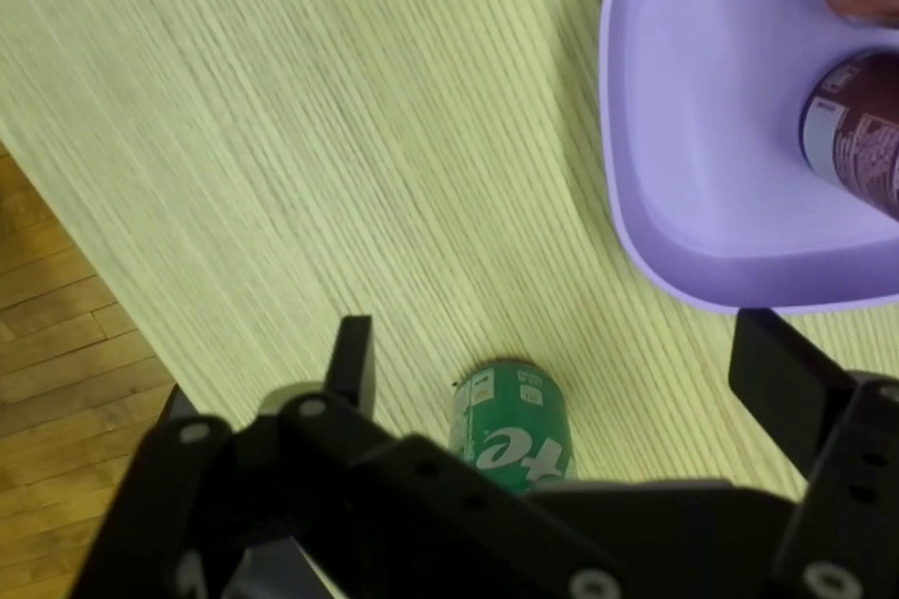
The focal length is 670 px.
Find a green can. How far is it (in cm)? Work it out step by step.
Pixel: (509, 426)
Endpoints: (450, 434), (566, 418)
Span in the image = √((566 - 450)² + (434 - 418)²) = 117 px
Actual span ≈ 5.3 cm
Depth = focal length · actual span / span in the image = 670 · 5.3 / 117 = 30.4 cm
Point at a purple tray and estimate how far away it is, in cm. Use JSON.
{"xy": [745, 235], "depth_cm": 29.9}
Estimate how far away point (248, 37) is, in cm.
28.3
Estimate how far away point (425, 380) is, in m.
0.343
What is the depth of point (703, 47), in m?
0.271
